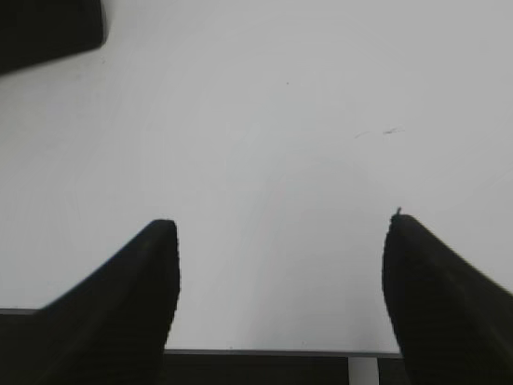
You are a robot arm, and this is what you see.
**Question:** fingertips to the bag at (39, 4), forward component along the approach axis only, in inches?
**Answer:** 8.9 inches.

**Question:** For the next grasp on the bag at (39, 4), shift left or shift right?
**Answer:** Left.

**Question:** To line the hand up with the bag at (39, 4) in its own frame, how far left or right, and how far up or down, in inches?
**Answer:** Left 6.2 inches, up 1.6 inches.

